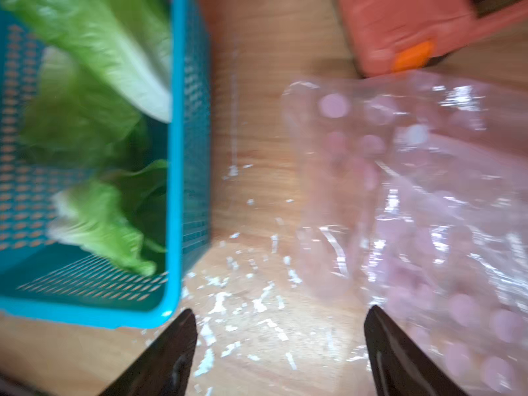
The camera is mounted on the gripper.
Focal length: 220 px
Seen from the wrist camera, the cabbage at (x=82, y=26) is offset from the fingertips by 0.182 m to the left.
The cabbage at (x=82, y=26) lies ahead of the gripper tips, along the gripper axis, by 0.175 m.
The horizontal offset in the image from the tool tip to the teal basket at (x=37, y=278) is 0.261 m to the left.
Measured along the approach axis, the fingertips are short of the teal basket at (x=37, y=278) by 0.107 m.
